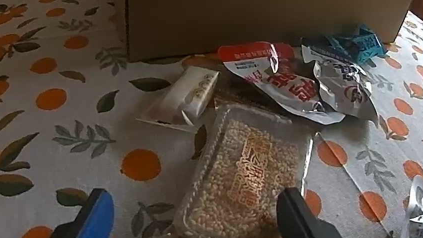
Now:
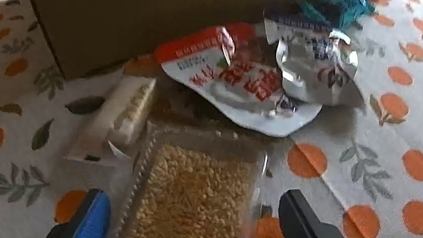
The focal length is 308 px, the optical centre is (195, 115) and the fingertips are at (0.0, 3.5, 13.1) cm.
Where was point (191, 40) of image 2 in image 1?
[246, 48]
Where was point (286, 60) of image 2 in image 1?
[319, 76]
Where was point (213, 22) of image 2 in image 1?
[261, 39]
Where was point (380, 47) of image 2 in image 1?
[388, 83]
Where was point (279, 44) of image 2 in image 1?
[315, 63]
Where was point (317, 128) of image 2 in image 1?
[339, 133]
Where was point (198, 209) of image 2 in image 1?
[264, 168]
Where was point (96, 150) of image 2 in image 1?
[167, 118]
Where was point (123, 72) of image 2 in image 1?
[183, 64]
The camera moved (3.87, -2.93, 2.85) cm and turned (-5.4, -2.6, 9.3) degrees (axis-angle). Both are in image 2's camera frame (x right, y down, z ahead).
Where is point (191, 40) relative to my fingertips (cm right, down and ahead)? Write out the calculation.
In image 1: (246, 48)
Lens distortion: small
With the camera's turn undone = (246, 48) rotated by (5.4, 2.6, -9.3) degrees = (248, 7)
Shift in x = 248 - 191 = 57 px
Pixels from centre = 248 - 195 = 53 px
Depth = (focal length * move right - pixels from centre * move ahead) / shift = (308 * 3.87 - 53 * 2.85) / 57 = (1191.96 - 151.05) / 57 = 1040.91 / 57 = 18.3 cm
Right of the camera = (x - centre x) * depth / focal length = (191 - 195) * 18.3 / 308 = -0.2 cm
Down from the camera = (y - centre y) * depth / focal length = (40 - 115) * 18.3 / 308 = -4.5 cm
Offset = (right, down, depth) - fingertips = (-0.2, -4.5, 18.3) - (0.0, 3.5, 13.1) = (-0.2, -8.0, 5.2) cm
Between the fingers? no
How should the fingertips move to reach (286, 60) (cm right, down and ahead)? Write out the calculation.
In image 1: (319, 76)
Lens distortion: too large to triangulate
Depth ≈ 16.5 cm
Right of the camera ≈ 5.1 cm
Down from the camera ≈ -3.1 cm
Offset = (right, down, depth) - fingertips = (5.1, -3.1, 16.5) - (0.0, 3.5, 13.1) = (5.1, -6.6, 3.4) cm
Between the fingers? no
